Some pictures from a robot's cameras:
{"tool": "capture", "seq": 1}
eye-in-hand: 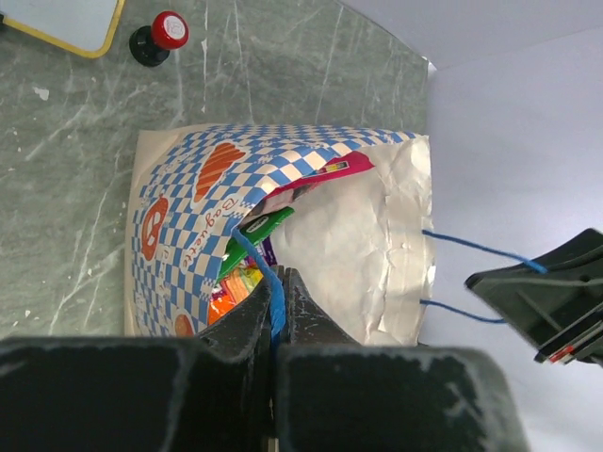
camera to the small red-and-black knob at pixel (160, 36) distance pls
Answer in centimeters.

38

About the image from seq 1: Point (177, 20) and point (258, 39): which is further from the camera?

point (258, 39)

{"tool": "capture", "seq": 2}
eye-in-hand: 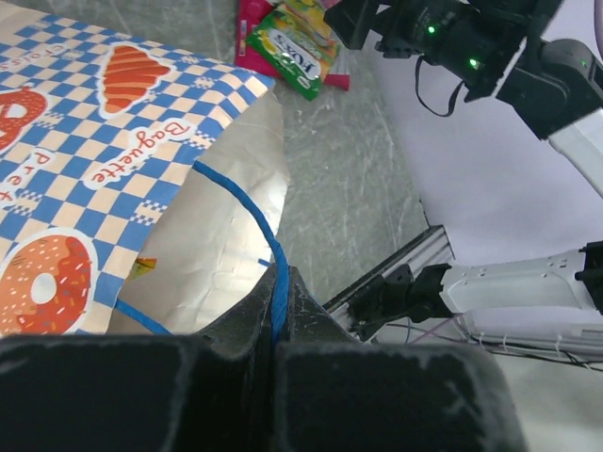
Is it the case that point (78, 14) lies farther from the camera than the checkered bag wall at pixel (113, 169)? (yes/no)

Yes.

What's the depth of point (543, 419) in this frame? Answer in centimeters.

99

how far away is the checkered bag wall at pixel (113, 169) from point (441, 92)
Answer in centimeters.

76

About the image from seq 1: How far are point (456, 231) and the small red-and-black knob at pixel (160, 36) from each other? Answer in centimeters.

77

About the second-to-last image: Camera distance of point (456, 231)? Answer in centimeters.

90

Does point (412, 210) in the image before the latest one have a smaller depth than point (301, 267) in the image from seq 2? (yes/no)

Yes.

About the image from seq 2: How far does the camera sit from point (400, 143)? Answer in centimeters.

84

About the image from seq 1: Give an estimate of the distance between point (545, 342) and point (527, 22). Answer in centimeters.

69

